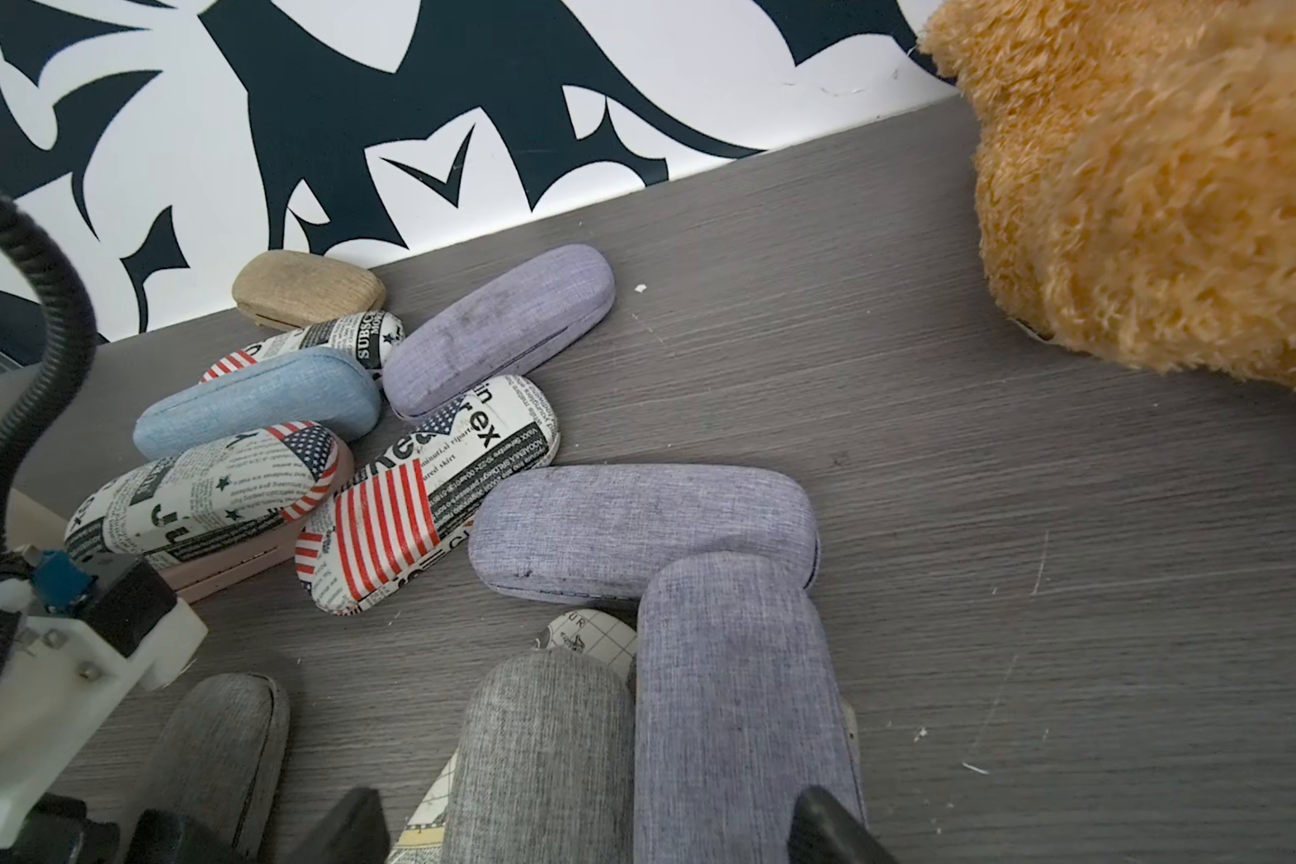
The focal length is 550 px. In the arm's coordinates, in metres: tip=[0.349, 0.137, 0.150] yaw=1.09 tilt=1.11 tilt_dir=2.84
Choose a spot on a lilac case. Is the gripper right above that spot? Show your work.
Lilac case: pixel (732, 768)
Going straight down, the gripper lands at: (678, 848)
Gap right in the image: about 0.015 m
Gap up in the image: about 0.018 m
Image right, in the arm's axes = (cos(yaw), sin(yaw)) = (cos(1.09), sin(1.09)) = (0.462, 0.887)
Image up, in the arm's axes = (-sin(yaw), cos(yaw)) = (-0.887, 0.462)
Move = gap right * image right + gap up * image up = 0.015 * (0.462, 0.887) + 0.018 * (-0.887, 0.462) = (-0.009, 0.022) m
New position = tip + move = (0.349, 0.137) + (-0.009, 0.022) = (0.340, 0.159) m
Length of the move = sqrt((-0.009)^2 + 0.022^2) = 0.024 m
Lined up (within 0.02 m)? 0.024 >= 0.02, so no
